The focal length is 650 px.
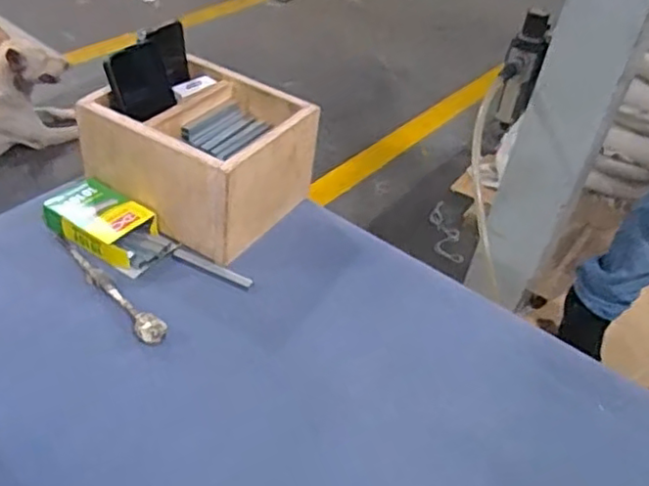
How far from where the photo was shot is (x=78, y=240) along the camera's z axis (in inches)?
28.90

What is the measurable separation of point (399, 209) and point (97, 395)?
1661mm

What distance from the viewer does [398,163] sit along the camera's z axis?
2.357 meters

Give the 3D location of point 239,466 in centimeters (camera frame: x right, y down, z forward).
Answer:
(-7.5, 19.6, 56.9)

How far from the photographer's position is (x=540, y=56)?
1.113 m

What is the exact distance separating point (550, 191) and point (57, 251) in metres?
0.869

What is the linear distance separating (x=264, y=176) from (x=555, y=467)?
424mm

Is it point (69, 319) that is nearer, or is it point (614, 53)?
point (69, 319)

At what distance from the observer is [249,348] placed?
2.163 feet

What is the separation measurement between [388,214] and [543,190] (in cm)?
97.1

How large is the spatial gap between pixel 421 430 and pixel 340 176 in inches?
67.62

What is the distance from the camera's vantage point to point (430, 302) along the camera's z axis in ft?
2.489

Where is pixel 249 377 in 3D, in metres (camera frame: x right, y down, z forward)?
(-0.074, 0.132, 0.634)

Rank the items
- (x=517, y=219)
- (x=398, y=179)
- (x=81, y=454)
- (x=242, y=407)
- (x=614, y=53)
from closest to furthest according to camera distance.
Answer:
1. (x=81, y=454)
2. (x=242, y=407)
3. (x=614, y=53)
4. (x=517, y=219)
5. (x=398, y=179)

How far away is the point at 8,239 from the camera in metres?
0.729

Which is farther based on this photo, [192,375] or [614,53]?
[614,53]

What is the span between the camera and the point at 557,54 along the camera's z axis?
1.095 metres

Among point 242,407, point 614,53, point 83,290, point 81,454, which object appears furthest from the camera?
point 614,53

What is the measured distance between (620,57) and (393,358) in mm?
666

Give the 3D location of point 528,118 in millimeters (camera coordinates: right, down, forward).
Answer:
(362, -222, 1176)

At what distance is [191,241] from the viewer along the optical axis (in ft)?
2.471

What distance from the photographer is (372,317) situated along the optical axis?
2.370 feet

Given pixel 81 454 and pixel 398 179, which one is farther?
pixel 398 179
